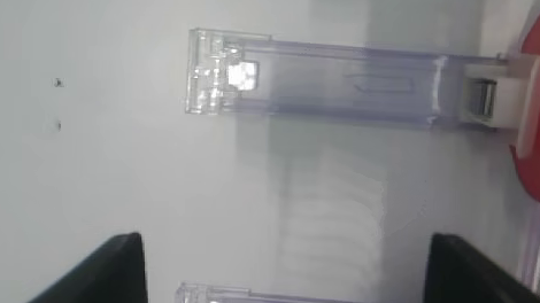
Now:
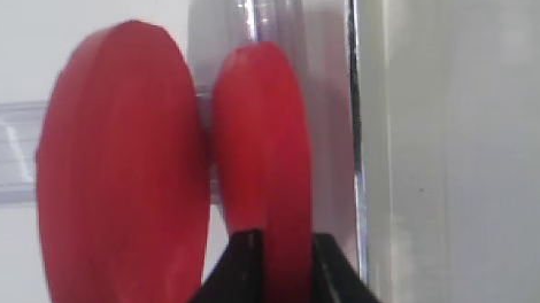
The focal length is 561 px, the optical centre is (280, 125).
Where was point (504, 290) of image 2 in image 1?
out of view
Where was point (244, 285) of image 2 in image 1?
on the gripper
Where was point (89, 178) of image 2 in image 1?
out of view
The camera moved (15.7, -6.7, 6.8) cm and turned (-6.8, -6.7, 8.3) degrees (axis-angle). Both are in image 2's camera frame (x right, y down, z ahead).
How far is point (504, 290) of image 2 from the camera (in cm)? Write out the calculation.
In image 1: out of view, so can't triangulate
Depth ~ 18.2 cm
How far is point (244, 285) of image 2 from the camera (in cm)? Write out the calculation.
In image 1: it moves with the camera, so can't triangulate
Depth ~ 9.3 cm
